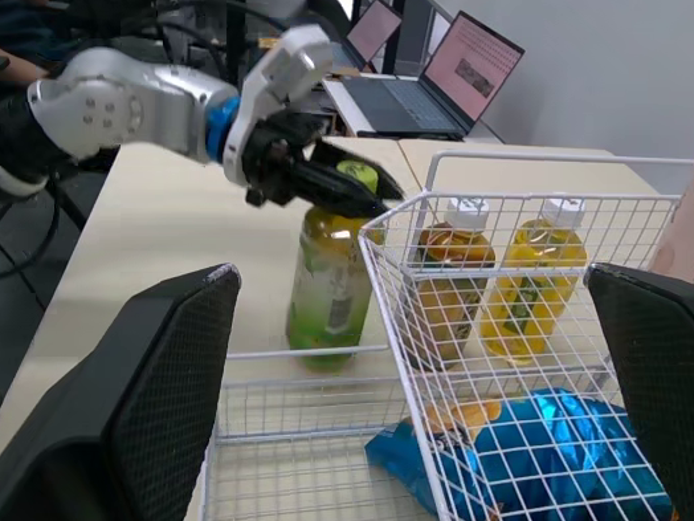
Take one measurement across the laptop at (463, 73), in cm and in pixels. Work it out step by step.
Real size ≈ 34.8 cm
Endpoints: (373, 126), (515, 44)
Size in pixels = sqrt((515 - 373)^2 + (126 - 44)^2) = 164 px
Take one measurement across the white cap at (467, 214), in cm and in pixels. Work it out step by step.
Real size ≈ 2.9 cm
Endpoints: (445, 214), (488, 214)
Size in pixels = 488 - 445 = 43 px
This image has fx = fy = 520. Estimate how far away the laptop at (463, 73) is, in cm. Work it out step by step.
Depth = focal length * real size / size in pixels = 520 * 34.8 / 164 = 110.3 cm
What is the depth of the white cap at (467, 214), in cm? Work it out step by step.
Depth = focal length * real size / size in pixels = 520 * 2.9 / 43 = 35.1 cm
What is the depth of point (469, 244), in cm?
37.2
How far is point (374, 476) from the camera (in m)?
0.363
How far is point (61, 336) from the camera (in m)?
0.412
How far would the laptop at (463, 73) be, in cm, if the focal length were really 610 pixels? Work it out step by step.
Depth = focal length * real size / size in pixels = 610 * 34.8 / 164 = 129.4 cm
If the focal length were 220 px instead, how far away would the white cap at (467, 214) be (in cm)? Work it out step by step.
Depth = focal length * real size / size in pixels = 220 * 2.9 / 43 = 14.8 cm
